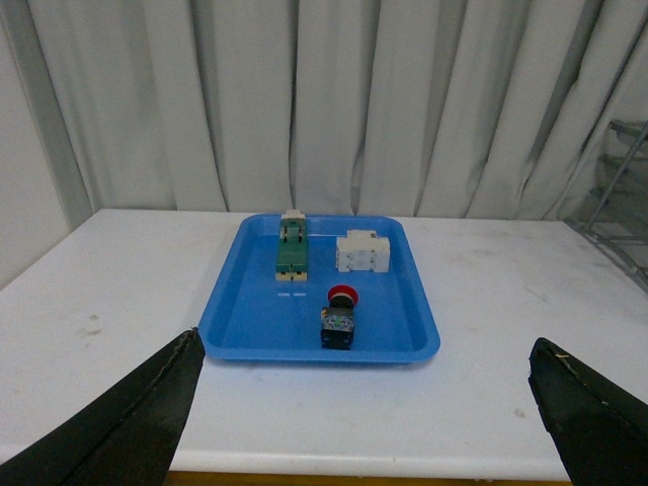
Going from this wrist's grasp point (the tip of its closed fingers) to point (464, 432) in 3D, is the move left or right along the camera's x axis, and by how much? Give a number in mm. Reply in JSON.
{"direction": "right", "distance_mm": 121}

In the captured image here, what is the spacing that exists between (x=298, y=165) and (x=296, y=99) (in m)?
0.109

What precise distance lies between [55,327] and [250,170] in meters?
0.371

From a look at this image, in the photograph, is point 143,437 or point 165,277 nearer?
point 143,437

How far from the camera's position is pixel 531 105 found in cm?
60.6

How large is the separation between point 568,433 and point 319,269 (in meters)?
0.514

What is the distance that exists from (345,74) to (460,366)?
17.11 inches

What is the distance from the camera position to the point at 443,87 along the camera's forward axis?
2.000 ft

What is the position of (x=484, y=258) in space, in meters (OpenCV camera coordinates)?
(0.253, 0.015, 0.635)

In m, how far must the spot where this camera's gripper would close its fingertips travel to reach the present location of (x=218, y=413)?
0.334

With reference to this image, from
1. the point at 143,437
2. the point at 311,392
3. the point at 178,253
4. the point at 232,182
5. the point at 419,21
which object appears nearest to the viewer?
the point at 143,437

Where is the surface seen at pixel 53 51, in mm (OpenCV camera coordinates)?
(-402, -294, 595)

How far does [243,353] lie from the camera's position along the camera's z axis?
412 mm

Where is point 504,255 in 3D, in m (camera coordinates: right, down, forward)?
(0.290, 0.010, 0.645)

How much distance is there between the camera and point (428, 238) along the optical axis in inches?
27.13

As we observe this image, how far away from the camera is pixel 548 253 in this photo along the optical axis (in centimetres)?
65.3

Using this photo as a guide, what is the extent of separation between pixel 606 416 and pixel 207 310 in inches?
16.88

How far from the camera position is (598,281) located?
587mm

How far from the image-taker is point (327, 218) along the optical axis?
2.224ft

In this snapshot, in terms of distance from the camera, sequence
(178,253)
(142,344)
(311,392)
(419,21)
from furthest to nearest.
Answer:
(178,253) → (419,21) → (142,344) → (311,392)

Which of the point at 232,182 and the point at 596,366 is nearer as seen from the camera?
the point at 596,366

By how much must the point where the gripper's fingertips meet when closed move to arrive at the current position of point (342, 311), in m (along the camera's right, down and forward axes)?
(0.013, 0.050, 0.364)

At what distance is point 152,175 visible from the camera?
0.713 metres

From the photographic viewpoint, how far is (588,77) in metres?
0.594

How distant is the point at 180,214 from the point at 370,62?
424 mm

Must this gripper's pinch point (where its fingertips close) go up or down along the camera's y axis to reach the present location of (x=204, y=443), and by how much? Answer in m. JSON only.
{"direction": "down", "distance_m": 0.153}
